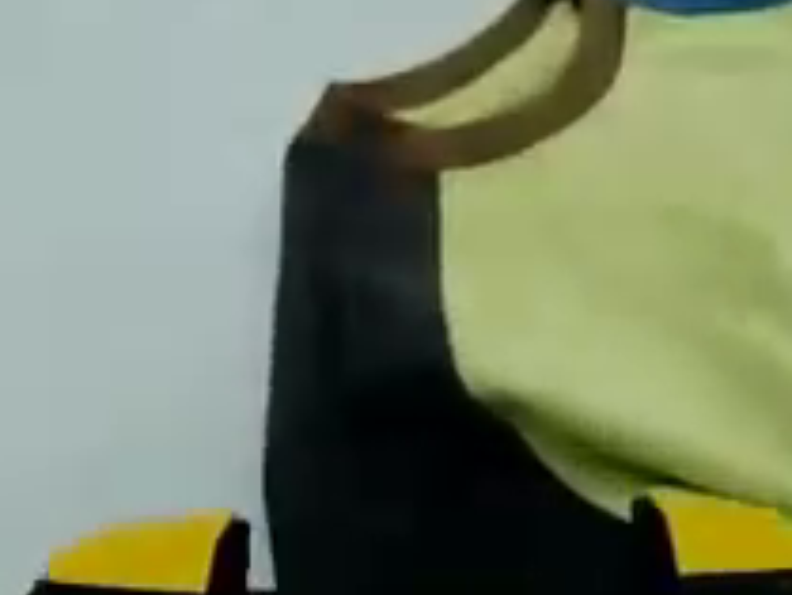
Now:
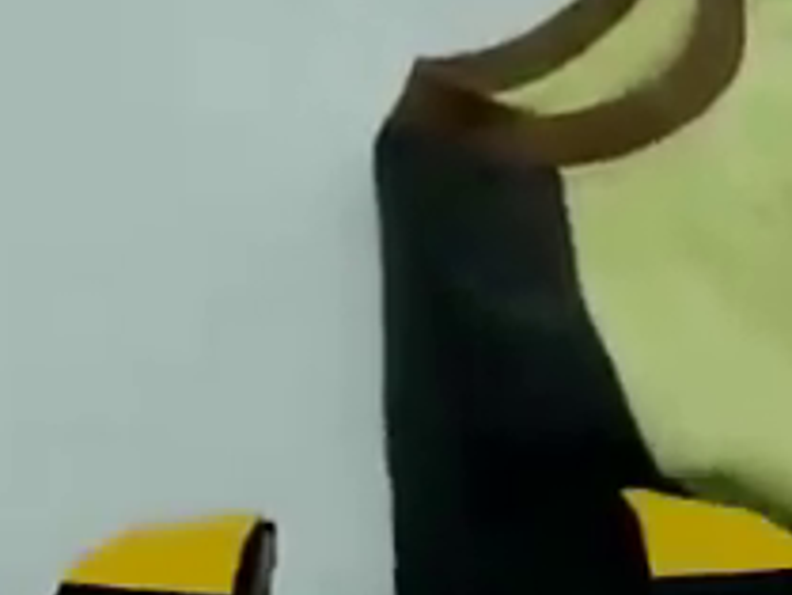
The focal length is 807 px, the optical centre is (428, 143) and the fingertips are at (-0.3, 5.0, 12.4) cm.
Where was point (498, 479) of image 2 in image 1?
[365, 444]
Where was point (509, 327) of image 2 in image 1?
[377, 307]
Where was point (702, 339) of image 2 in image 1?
[538, 313]
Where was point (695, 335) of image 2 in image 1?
[532, 310]
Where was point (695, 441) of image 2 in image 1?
[520, 401]
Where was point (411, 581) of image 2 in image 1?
[286, 538]
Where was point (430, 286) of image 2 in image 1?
[316, 276]
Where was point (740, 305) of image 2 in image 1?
[572, 281]
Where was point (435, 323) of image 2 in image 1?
[317, 308]
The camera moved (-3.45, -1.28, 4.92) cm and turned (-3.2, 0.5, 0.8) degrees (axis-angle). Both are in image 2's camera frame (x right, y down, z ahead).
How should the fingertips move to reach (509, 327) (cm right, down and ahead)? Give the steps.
Match in image 1: (377, 307)
Lens distortion: small
With the camera's turn undone = (377, 307) rotated by (3.2, -0.5, -0.8) degrees = (372, 261)
Disparity in x = 372 - 509 = -137 px
Pixels from centre = 372 - 428 = -56 px
Depth = (focal length * move right - pixels from centre * move ahead) / disparity = (807 * (-3.45) - (-56) * 4.92) / (-137) = (-2784.15 - (-275.52)) / (-137) = -2508.63 / (-137) = 18.3 cm
Right of the camera = (x - centre x) * depth / focal length = (509 - 428) * 18.3 / 807 = 1.8 cm
Down from the camera = (y - centre y) * depth / focal length = (327 - 143) * 18.3 / 807 = 4.2 cm
Offset = (right, down, depth) - fingertips = (1.8, 4.2, 18.3) - (-0.3, 5.0, 12.4) = (2.1, -0.8, 5.9) cm
If I closed now, would that point be between the fingertips? no
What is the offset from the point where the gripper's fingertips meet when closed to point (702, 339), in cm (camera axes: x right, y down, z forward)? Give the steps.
Match in image 1: (538, 313)
Lens distortion: too large to triangulate
Depth by eye ~ 16.8 cm
Right of the camera ~ 6.1 cm
Down from the camera ~ 4.3 cm
Offset = (right, down, depth) - fingertips = (6.1, 4.3, 16.8) - (-0.3, 5.0, 12.4) = (6.4, -0.7, 4.4) cm
If I closed now, would that point be between the fingertips? no
